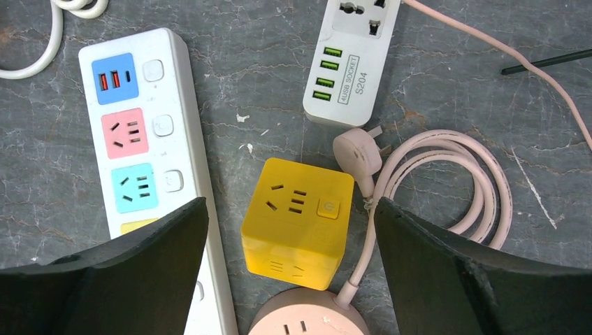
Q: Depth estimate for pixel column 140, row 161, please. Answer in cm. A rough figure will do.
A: about 22 cm
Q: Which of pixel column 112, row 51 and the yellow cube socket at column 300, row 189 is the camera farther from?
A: pixel column 112, row 51
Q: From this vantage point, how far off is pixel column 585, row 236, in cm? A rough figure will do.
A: about 22 cm
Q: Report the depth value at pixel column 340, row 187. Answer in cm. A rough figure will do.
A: about 19 cm
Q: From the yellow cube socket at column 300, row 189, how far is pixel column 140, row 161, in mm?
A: about 127 mm
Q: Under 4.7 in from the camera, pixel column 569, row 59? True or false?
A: false
